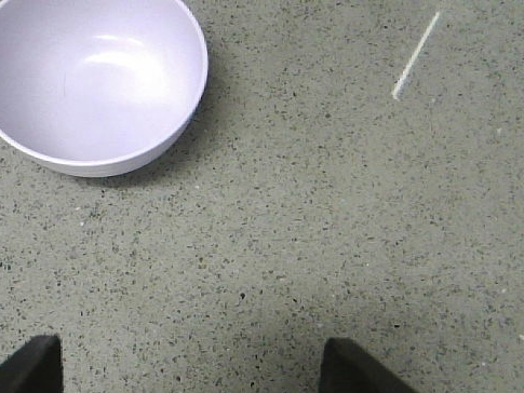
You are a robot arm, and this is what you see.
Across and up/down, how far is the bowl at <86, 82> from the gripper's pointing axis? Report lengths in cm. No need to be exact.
left by 7 cm, then up by 4 cm
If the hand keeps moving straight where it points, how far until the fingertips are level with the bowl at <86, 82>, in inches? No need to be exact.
10 in
